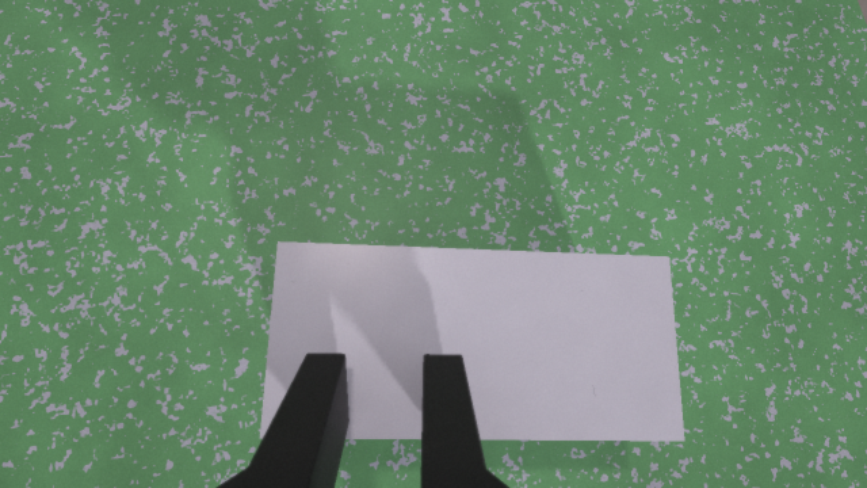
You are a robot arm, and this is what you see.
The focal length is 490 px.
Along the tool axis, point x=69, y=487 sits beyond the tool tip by 29 millimetres.
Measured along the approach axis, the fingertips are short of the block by 17 millimetres.
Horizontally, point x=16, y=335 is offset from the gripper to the left.
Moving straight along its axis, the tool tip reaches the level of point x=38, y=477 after 30 millimetres.
